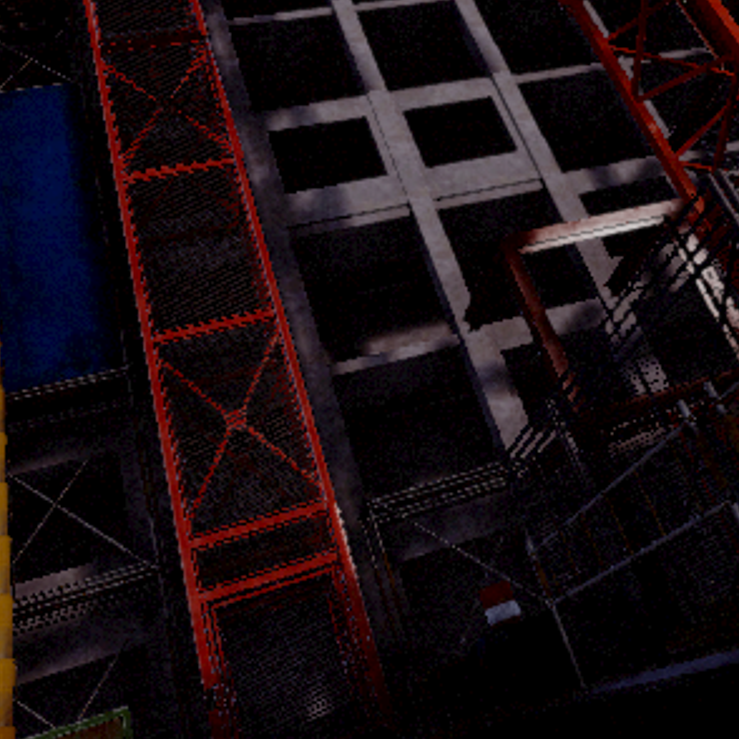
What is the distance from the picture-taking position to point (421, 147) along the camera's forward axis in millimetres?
25515

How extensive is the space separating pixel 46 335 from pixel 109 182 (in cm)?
554

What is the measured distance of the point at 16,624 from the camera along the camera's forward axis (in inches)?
647

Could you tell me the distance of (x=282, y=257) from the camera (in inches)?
798

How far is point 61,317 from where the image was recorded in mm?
17224

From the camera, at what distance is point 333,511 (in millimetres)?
15004

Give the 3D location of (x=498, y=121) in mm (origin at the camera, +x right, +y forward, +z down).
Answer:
(3951, 23310, -7582)

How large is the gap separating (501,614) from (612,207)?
49.3 ft

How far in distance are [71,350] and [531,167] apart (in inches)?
519

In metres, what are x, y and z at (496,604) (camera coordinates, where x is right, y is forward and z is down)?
(2.15, 14.01, 3.75)

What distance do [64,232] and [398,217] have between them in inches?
330

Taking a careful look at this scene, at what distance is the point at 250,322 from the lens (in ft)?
53.9

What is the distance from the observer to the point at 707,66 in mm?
10209

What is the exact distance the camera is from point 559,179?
72.4 ft

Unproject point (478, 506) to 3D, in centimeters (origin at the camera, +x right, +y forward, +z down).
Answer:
(247, 1838, 287)

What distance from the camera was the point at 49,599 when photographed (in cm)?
1545
